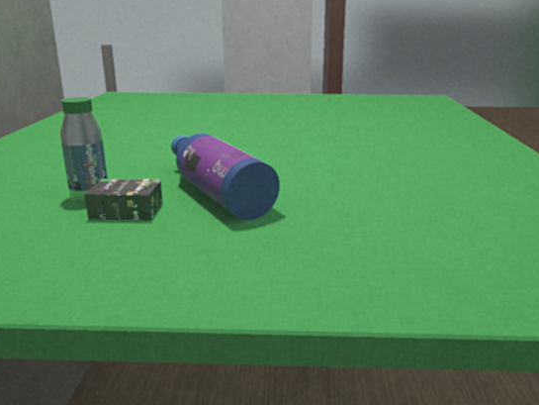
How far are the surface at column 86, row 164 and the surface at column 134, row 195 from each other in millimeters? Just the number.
81
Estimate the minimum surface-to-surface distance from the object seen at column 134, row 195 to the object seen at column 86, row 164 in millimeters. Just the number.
8
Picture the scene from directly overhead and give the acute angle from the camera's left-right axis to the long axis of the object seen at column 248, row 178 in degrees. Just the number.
58
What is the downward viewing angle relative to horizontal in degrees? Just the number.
23
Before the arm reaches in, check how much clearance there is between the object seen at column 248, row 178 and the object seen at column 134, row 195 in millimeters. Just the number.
34
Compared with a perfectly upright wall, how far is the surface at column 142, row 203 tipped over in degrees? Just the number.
0
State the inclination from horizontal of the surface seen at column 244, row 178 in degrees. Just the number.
90
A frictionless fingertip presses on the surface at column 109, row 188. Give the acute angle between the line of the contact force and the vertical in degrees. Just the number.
0
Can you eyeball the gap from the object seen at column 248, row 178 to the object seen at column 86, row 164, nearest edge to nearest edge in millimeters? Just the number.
79
